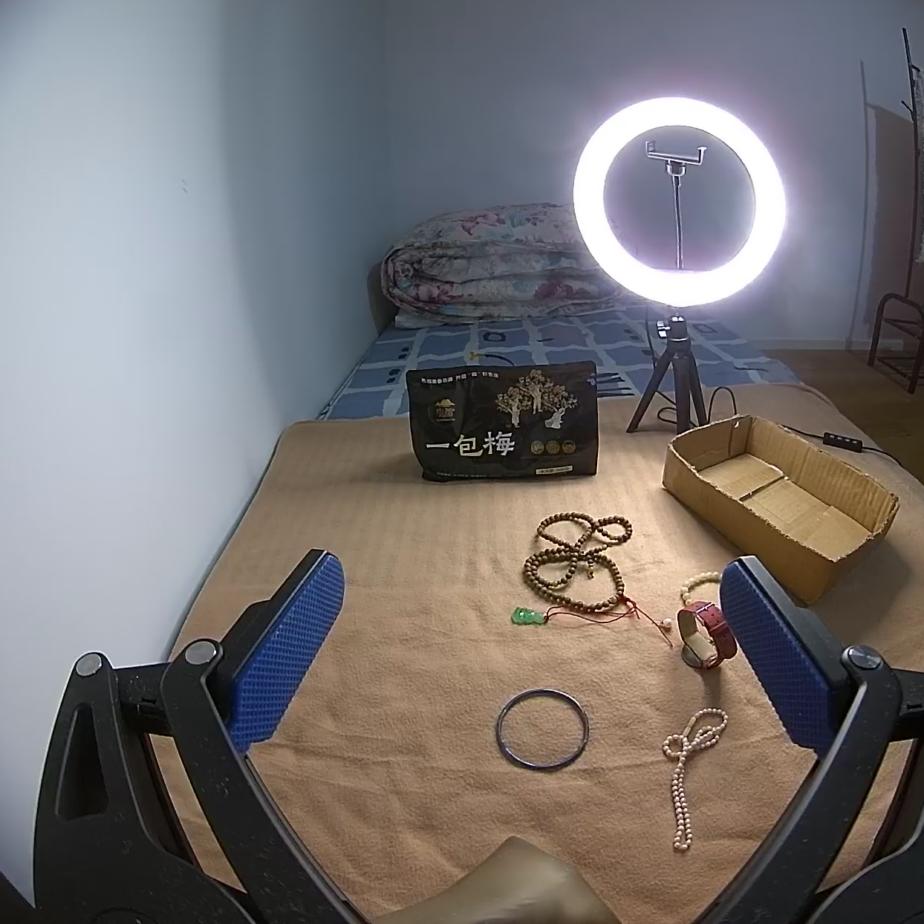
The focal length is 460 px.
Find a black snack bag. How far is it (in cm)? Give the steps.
Position in the image: (504, 421)
Edges: (409, 426), (598, 418)
Apparent size = sqrt((598 - 409)^2 + (426 - 418)^2) = 189 px
Physical size: about 23.6 cm
Depth = focal length * physical size / apparent size = 460 * 23.6 / 189 = 57.4 cm
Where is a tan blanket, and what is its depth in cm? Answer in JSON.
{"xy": [405, 627], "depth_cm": 38.2}
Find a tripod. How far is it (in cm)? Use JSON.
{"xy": [680, 361], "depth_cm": 56.9}
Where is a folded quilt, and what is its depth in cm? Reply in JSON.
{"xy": [495, 264], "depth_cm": 122.9}
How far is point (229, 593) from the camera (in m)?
0.40
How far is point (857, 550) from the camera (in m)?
0.33
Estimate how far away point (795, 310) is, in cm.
186.0
